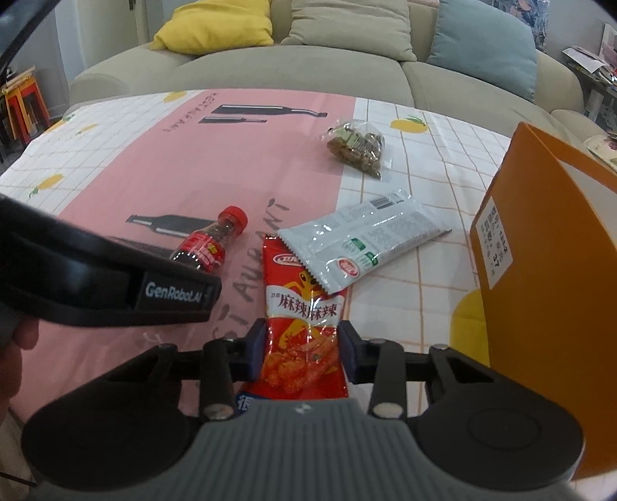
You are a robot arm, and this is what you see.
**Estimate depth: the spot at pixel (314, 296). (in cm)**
15.5 centimeters

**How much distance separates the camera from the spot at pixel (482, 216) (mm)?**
208 millimeters

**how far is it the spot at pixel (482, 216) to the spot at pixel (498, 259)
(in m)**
0.053 meters

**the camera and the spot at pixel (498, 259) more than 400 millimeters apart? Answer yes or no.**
no

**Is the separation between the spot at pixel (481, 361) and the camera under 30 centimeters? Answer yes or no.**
yes

